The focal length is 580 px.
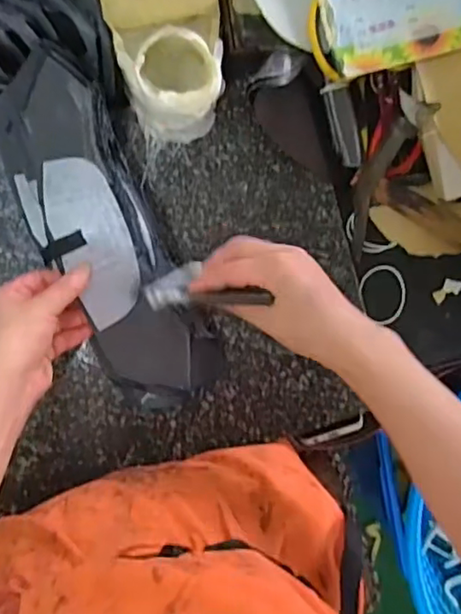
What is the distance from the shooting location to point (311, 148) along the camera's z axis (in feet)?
1.810

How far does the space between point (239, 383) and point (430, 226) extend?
0.786ft

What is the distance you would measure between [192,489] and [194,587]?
175 mm

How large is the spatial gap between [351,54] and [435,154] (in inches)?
5.04

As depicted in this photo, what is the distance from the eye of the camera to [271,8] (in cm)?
48.0

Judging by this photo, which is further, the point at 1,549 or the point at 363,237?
the point at 363,237

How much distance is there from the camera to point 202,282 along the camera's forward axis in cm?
45.6

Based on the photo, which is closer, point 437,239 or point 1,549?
point 1,549

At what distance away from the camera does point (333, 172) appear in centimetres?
56.1

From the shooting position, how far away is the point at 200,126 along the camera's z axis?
525 mm

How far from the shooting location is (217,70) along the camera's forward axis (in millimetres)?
489

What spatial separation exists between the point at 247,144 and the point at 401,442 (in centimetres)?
29.7

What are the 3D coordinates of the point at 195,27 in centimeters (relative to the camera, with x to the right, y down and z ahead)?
(-3.1, -25.2, 49.9)

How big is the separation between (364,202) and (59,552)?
1.287 ft

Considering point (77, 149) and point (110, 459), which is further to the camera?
point (110, 459)

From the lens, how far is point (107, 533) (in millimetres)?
407

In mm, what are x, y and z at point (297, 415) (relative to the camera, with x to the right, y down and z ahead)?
(64, 102, 578)

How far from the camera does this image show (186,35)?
46.3 centimetres

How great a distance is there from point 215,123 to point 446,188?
0.232 metres

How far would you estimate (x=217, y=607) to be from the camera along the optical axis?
25.5 centimetres

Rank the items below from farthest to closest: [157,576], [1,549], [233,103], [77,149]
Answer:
[233,103], [77,149], [1,549], [157,576]

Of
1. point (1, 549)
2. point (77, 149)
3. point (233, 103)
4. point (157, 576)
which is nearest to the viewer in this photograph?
point (157, 576)

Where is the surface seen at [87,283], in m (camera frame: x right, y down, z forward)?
(-0.119, -0.020, 0.480)
